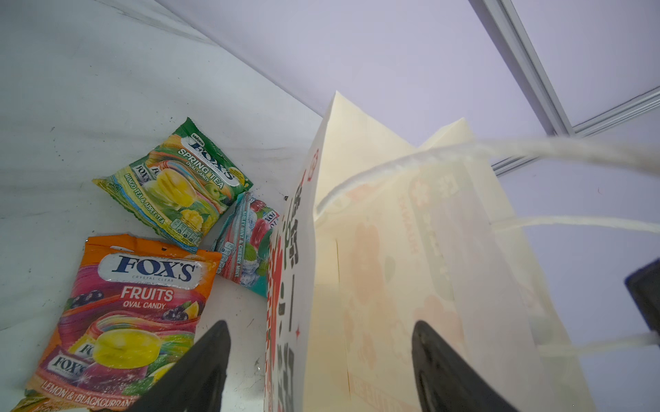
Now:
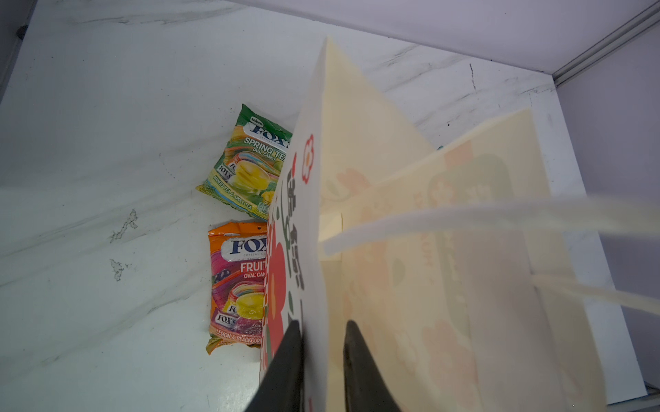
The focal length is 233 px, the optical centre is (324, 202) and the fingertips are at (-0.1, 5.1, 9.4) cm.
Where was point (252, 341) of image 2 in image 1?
[102, 403]
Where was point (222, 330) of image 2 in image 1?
[54, 383]
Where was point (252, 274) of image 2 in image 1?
[137, 303]
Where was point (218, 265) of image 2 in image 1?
[86, 283]
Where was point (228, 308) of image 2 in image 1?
[79, 347]
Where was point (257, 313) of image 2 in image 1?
[126, 360]
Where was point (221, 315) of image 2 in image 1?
[63, 358]
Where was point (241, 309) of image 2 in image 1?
[102, 351]
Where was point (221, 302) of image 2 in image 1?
[70, 338]
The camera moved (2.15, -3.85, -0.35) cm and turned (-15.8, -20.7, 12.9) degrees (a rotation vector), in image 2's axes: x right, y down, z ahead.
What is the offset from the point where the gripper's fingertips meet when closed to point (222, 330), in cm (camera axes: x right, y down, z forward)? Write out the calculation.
Match in image 1: (54, 383)
Lens distortion: small, but non-square pixels can throw off triangulation
Depth ≈ 28.5 cm
Right of the camera ≈ -12.5 cm
Down from the camera ≈ 14.7 cm
From the fingertips = (right, down, depth) - fingertips = (-12.5, 14.7, 28.5) - (-0.1, 5.1, 9.4) = (-12.4, 9.6, 19.1) cm
Would the fingertips close on that exact spot? no
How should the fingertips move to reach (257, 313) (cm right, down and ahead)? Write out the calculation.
Match in image 1: (126, 360)
Lens distortion: small
With the camera's turn undone = (126, 360) rotated by (15.8, 20.7, -12.9) degrees = (276, 283)
Parallax in y = 283 - 313 = -30 px
Pixels from centre = 283 - 202 = 81 px
Depth = (focal length * move down - pixels from centre * move ahead) / parallax = (233 * (-3.85) - 81 * (-0.35)) / (-30) = (-897.05 - (-28.35)) / (-30) = -868.7 / (-30) = 29.0 cm
Right of the camera ≈ -8.3 cm
Down from the camera ≈ 13.0 cm
From the fingertips = (right, down, depth) - fingertips = (-8.3, 13.0, 29.0) - (-0.1, 5.1, 9.4) = (-8.2, 7.9, 19.6) cm
Would the fingertips close on that exact spot? no
